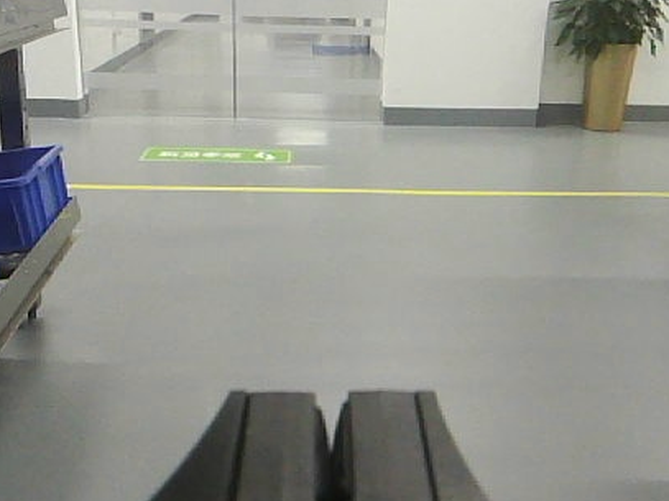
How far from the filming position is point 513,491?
1633 mm

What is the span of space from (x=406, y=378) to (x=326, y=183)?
5.625ft

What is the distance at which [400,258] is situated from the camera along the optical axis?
277.2 cm

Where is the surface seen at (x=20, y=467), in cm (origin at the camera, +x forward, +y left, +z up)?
(164.0, 63.0, -43.5)

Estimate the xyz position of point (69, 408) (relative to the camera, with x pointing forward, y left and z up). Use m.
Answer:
(1.844, 0.600, -0.357)

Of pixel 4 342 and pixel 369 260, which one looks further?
pixel 369 260

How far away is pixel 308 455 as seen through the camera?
3.86 inches

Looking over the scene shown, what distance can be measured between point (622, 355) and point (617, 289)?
1.495 feet

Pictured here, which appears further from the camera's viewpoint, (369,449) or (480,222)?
(480,222)

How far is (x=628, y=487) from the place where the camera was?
165.8cm

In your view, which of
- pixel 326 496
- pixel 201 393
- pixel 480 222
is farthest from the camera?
pixel 480 222

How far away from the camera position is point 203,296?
7.959 feet

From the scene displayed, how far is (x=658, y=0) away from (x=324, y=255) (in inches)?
123.29

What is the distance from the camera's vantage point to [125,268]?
8.579 feet

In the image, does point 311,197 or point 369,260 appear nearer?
point 369,260

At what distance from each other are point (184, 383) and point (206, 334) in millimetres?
253

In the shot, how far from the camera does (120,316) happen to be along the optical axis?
90.02 inches

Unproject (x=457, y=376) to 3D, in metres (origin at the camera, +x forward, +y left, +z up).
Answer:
(2.033, -0.307, -0.314)

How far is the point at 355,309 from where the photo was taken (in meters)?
2.374

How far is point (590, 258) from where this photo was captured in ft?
9.285

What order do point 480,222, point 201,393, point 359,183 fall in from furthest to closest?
point 359,183, point 480,222, point 201,393

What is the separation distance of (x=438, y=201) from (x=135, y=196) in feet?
4.155

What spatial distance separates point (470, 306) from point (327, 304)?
426 millimetres
